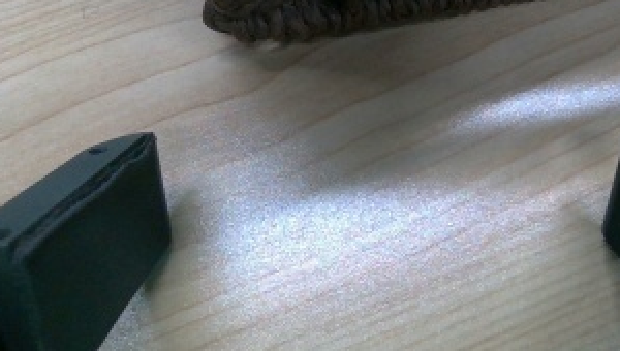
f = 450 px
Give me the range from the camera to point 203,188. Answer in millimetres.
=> Approximately 106 millimetres.
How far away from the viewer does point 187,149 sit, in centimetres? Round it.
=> Approximately 11 centimetres.
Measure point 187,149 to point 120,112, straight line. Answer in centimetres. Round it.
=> Approximately 2 centimetres.
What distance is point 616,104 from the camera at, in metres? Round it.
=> Approximately 0.10 metres.
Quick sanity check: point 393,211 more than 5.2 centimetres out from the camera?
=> Yes.
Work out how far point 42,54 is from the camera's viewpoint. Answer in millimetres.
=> Approximately 122 millimetres.
